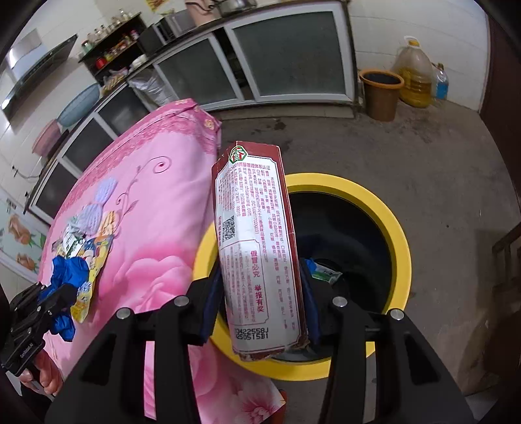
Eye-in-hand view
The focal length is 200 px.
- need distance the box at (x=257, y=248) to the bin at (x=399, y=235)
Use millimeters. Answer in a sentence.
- Going straight from the box at (x=257, y=248) to the bin at (x=399, y=235) covers 200 millimeters.
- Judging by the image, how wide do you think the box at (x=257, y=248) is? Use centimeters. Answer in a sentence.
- The physical width of the box at (x=257, y=248) comes out to 4.0 centimeters.
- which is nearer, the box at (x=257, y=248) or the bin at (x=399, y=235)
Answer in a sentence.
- Of the box at (x=257, y=248) and the bin at (x=399, y=235), the lower depth value goes to the box.
